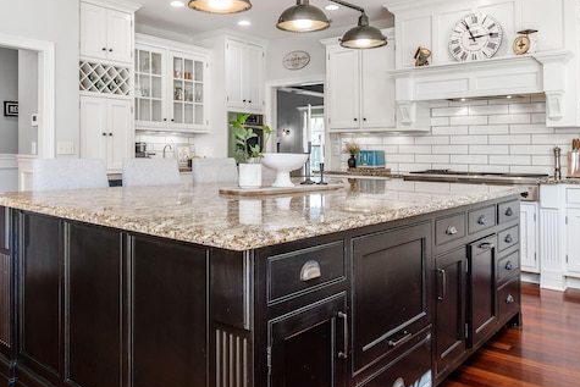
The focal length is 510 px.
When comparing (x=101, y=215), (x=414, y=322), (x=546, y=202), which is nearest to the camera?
(x=101, y=215)

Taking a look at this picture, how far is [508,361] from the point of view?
264 centimetres

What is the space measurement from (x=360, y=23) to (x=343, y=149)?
9.06ft

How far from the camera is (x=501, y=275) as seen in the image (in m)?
2.84

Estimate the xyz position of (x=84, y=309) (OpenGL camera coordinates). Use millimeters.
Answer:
(-747, -422, -1844)

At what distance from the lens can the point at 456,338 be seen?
240 cm

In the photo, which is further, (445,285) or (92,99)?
(92,99)

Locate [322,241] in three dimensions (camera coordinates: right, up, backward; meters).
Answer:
(0.10, -0.14, -1.51)

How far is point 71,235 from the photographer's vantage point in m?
1.88

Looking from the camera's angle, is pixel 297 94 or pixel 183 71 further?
pixel 297 94

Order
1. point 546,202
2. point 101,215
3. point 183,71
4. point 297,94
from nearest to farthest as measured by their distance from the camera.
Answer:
point 101,215
point 546,202
point 183,71
point 297,94

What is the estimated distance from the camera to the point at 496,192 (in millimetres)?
2672

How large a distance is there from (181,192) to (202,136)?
4.12 m

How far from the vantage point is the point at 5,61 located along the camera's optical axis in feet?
19.4

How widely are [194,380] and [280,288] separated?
378mm

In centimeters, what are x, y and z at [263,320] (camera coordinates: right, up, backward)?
(-7, -32, -130)

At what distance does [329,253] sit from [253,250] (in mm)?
336

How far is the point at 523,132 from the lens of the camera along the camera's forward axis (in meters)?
4.77

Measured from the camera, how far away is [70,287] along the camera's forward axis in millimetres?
1908

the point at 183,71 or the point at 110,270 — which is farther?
the point at 183,71

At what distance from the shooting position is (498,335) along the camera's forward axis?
119 inches

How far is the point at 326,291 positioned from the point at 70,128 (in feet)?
12.3

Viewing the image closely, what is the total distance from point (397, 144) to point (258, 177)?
11.3 feet
